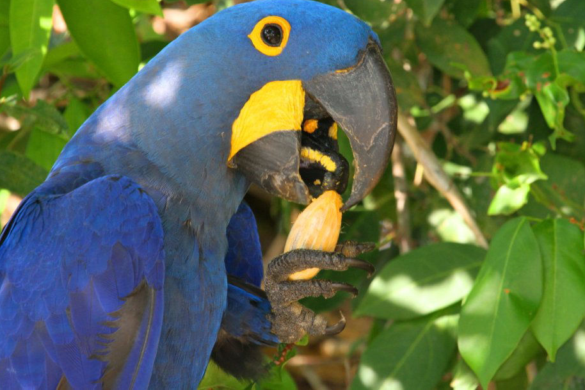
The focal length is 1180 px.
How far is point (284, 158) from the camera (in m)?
0.64
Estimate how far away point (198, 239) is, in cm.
65.5
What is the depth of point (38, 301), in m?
0.62
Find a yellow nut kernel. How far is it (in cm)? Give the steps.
Position in the image: (316, 229)
Opposite edges: (292, 280), (334, 191)
Apparent size = √((334 - 292)² + (280 - 191)²) = 98 px
Actual size ≈ 5.4 cm
Distance = focal length · actual size / apparent size = 1180 · 5.4 / 98 = 65.0 cm
